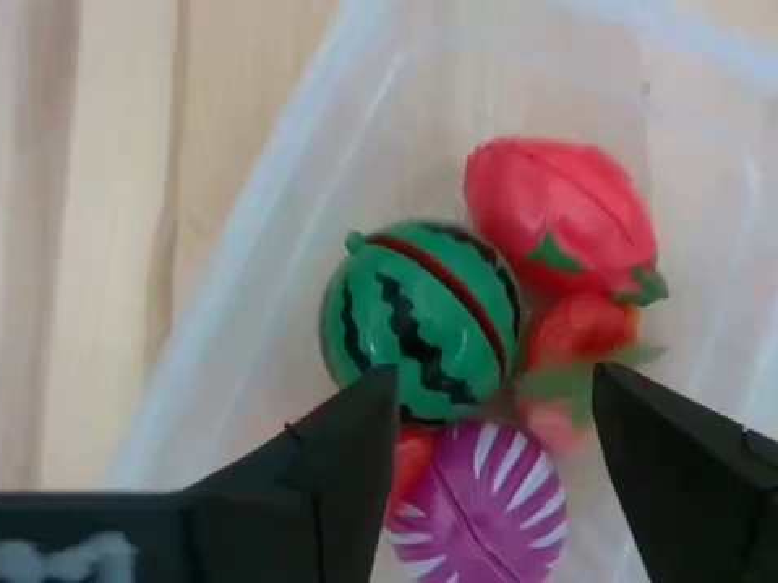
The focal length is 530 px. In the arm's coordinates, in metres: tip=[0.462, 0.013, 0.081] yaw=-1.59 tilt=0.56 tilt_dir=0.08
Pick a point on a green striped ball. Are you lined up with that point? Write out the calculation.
Green striped ball: at (418, 316)
Going straight down, the gripper lands at: (491, 387)
Offset right in the image ~ -0.018 m
Offset up in the image ~ 0.019 m
Image right, in the arm's axes = (cos(yaw), sin(yaw)) = (cos(-1.59), sin(-1.59)) = (-0.019, -1.000)
Image up, in the arm's axes = (-sin(yaw), cos(yaw)) = (1.000, -0.019)
Move = offset right * image right + offset up * image up = -0.018 * (-0.019, -1.000) + 0.019 * (1.000, -0.019) = (0.019, 0.018) m
Target = tip + move = (0.462, 0.013) + (0.019, 0.018) = (0.481, 0.031) m
Distance to move = sqrt(0.019**2 + 0.018**2) = 0.026 m
Lined up (within 0.02 m)? 0.026 >= 0.02, so no
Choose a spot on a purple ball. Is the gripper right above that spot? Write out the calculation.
Purple ball: at (483, 493)
Going straight down, the gripper lands at: (491, 387)
Offset right in the image ~ -0.002 m
Offset up in the image ~ -0.028 m
Image right, in the arm's axes = (cos(yaw), sin(yaw)) = (cos(-1.59), sin(-1.59)) = (-0.019, -1.000)
Image up, in the arm's axes = (-sin(yaw), cos(yaw)) = (1.000, -0.019)
Move = offset right * image right + offset up * image up = -0.002 * (-0.019, -1.000) + (-0.028) * (1.000, -0.019) = (-0.028, 0.003) m
Target = tip + move = (0.462, 0.013) + (-0.028, 0.003) = (0.434, 0.016) m
Distance to move = sqrt((-0.028)**2 + 0.003**2) = 0.028 m
Lined up (within 0.02 m)? 0.028 >= 0.02, so no
